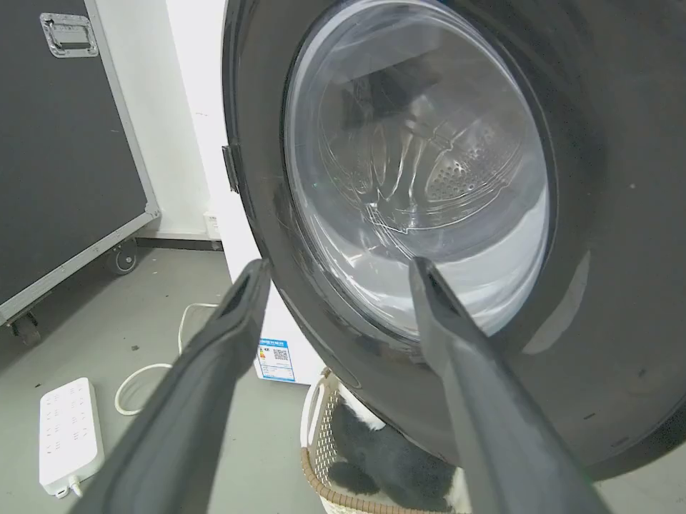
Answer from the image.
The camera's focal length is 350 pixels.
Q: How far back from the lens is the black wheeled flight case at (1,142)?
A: I'd say 752 millimetres.
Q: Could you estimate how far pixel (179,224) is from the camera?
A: Approximately 1284 millimetres.
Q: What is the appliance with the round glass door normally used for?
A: It is normally used for washing clothes and other laundry.
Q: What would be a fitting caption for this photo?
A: A gripper reaches toward the round door of a front-loading washing machine, with a basket on the floor below.
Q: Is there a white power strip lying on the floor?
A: Yes, there is.
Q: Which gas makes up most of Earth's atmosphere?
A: Nitrogen
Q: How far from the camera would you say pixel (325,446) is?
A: About 545 millimetres from the camera.
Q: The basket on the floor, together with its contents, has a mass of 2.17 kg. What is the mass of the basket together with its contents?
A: The basket and its contents have a mass of 2.17 kg.
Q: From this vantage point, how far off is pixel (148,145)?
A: It's 1142 millimetres away.
